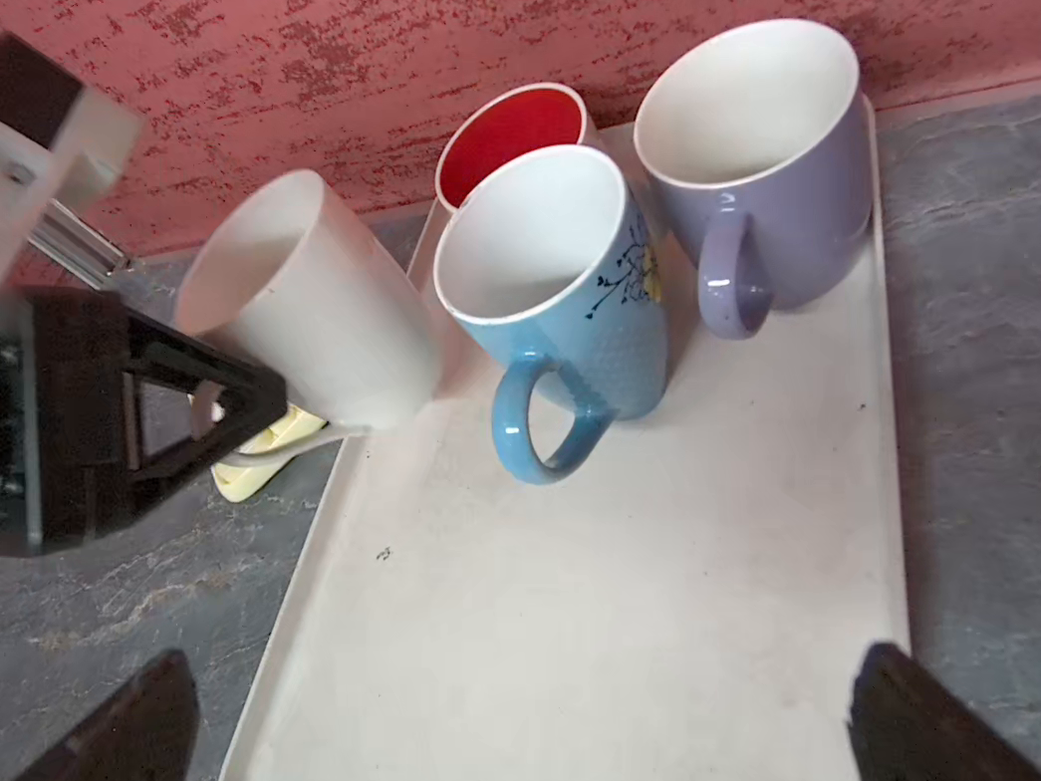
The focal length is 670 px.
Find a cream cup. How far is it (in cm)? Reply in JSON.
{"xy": [298, 309], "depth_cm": 26.7}
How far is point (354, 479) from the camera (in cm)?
37.0
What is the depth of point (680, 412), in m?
0.301
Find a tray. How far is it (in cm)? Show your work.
Position in the image: (606, 513)
Edge pixels: (298, 566), (903, 566)
Span in the image = 903 − 298 = 605 px
Actual span ≈ 27.2 cm
Distance from the camera = focal length × actual span / span in the image = 670 × 27.2 / 605 = 30.1 cm
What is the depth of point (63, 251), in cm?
70.4
